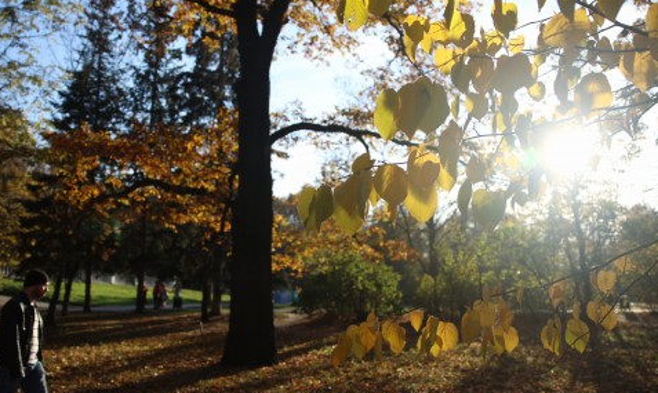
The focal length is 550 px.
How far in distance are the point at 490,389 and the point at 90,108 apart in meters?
31.2

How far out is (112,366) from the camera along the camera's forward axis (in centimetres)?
1157

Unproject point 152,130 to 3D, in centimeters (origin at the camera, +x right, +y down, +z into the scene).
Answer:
(-457, -171, 1440)

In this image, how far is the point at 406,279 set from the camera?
31703 millimetres

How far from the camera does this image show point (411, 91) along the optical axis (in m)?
1.10

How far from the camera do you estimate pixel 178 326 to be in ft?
69.3

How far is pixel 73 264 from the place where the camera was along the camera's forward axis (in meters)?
26.3

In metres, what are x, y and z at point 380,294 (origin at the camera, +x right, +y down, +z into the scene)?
(1.95, 3.74, 20.69)

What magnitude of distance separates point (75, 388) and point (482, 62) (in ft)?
32.2

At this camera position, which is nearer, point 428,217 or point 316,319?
point 428,217

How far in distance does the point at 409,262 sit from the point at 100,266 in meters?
20.9

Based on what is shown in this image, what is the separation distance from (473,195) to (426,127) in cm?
36

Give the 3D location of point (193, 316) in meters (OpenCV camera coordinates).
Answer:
(-6.45, 5.75, 26.11)

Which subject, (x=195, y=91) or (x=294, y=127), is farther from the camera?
(x=195, y=91)

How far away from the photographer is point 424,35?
1714 mm

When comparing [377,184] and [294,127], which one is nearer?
[377,184]

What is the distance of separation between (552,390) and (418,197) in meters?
8.73

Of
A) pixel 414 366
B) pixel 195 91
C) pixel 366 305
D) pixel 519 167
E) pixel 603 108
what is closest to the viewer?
pixel 603 108

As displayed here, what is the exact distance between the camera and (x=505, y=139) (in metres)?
1.61

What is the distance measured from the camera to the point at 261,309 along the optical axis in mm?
11587

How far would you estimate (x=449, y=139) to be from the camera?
1161 millimetres

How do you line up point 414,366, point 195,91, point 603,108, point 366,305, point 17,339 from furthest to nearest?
point 195,91, point 366,305, point 414,366, point 17,339, point 603,108

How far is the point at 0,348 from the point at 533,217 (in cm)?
1441
